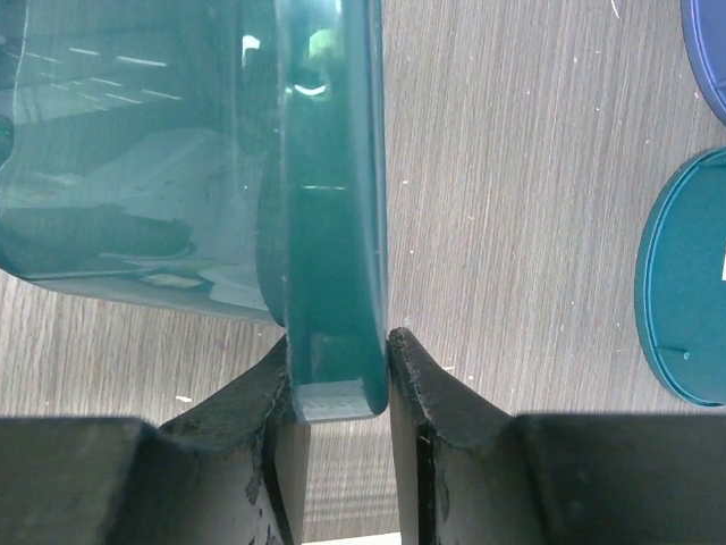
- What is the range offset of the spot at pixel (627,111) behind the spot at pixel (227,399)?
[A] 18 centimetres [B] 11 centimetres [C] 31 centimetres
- [C]
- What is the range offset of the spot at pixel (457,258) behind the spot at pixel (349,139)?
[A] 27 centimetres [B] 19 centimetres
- [A]
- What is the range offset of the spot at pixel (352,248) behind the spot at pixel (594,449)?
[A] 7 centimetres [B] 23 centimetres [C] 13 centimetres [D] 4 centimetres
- [D]
